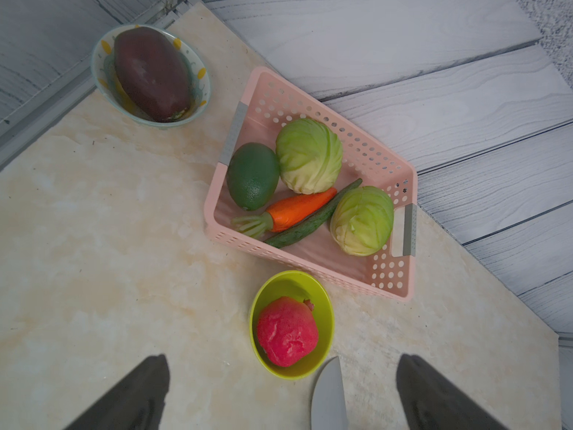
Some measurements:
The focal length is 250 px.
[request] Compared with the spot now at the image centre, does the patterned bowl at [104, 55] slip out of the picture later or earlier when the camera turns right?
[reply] Earlier.
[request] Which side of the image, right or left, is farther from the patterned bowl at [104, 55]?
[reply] Right.
